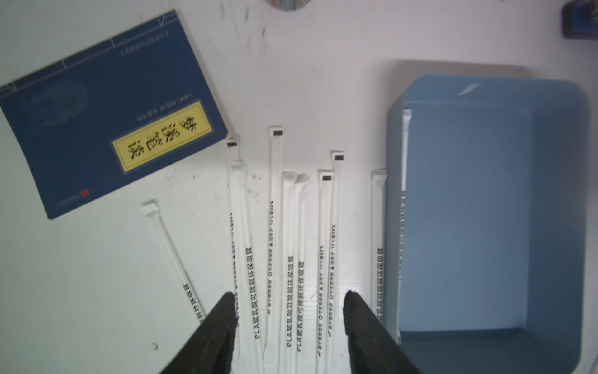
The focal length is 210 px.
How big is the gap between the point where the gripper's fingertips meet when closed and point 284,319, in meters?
0.15

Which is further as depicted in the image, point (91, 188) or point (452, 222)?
point (452, 222)

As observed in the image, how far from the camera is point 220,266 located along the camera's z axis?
21.9 cm

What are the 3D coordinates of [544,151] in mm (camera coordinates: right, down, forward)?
(277, -34, 233)

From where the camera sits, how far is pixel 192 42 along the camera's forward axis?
215 millimetres

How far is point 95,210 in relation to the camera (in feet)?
0.69

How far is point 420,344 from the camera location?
0.23 metres

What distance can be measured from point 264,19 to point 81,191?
0.24 meters

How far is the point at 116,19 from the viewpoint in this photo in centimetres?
21.0

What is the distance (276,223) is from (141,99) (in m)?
0.17

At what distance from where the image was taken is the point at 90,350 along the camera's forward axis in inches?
8.36

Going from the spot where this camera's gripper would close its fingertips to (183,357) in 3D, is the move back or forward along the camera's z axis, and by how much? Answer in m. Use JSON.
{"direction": "back", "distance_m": 0.036}

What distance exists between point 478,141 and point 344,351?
261mm

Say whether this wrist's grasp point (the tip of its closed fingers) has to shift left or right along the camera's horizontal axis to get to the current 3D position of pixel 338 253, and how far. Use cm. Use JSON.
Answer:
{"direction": "right", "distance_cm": 4.6}

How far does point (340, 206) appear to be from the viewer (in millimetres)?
226

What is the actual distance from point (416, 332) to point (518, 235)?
0.15 meters

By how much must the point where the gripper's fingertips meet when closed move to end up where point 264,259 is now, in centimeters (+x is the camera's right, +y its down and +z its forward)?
(-3.3, 2.4, 12.7)

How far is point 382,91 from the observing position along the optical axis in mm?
227

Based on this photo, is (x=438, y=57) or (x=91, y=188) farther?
(x=438, y=57)

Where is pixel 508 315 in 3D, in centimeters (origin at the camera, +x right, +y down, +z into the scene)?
(23.9, 13.8, 23.5)

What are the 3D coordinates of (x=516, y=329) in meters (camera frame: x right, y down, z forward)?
(0.249, 0.153, 0.235)

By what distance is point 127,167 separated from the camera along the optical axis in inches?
7.95

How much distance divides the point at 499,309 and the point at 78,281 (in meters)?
0.45

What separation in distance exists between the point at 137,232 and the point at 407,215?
28.4 cm

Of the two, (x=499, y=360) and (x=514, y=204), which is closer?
(x=499, y=360)
